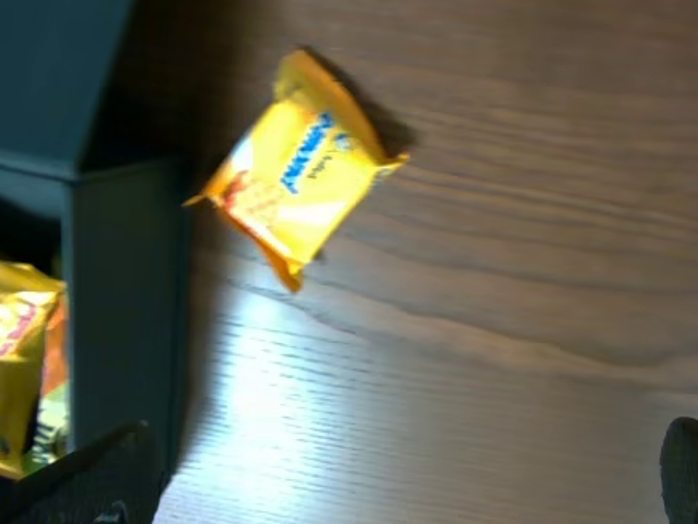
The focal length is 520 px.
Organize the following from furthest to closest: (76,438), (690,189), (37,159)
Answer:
(690,189)
(76,438)
(37,159)

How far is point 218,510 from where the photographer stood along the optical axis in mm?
295

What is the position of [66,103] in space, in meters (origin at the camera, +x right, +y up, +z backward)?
(-0.083, 0.047, -0.163)

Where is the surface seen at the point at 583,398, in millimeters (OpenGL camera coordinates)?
(117, -68, -246)

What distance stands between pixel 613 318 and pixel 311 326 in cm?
14.4

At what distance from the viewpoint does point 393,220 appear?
0.769ft

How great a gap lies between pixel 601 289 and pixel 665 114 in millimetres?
80

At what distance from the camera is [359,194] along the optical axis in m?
0.210

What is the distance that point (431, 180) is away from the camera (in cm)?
22.7

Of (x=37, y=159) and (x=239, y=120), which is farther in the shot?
(x=239, y=120)

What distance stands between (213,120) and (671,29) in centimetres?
19.3

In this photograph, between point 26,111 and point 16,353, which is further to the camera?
point 16,353

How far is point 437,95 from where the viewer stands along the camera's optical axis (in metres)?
0.217

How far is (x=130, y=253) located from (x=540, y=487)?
228mm

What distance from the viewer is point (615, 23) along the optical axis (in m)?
0.199

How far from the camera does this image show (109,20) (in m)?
0.168

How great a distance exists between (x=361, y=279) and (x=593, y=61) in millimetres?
136

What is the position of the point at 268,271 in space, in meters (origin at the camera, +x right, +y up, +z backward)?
(-0.037, -0.005, -0.250)

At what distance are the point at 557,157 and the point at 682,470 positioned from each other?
16.2 cm

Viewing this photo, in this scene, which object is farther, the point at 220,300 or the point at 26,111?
the point at 220,300

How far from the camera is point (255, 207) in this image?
21.6 centimetres

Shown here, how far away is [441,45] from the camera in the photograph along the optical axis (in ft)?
0.692

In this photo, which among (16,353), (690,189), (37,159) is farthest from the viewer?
(16,353)
